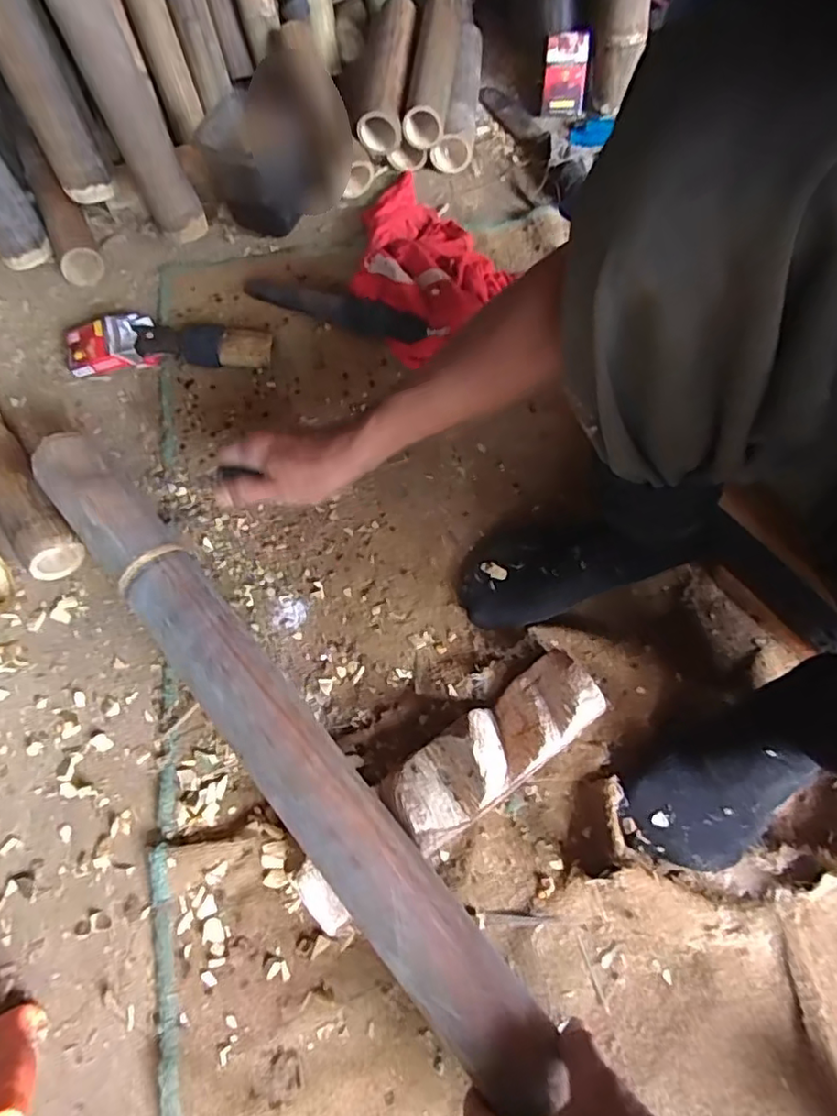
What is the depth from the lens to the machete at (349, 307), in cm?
74.5
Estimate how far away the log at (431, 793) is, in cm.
53.0
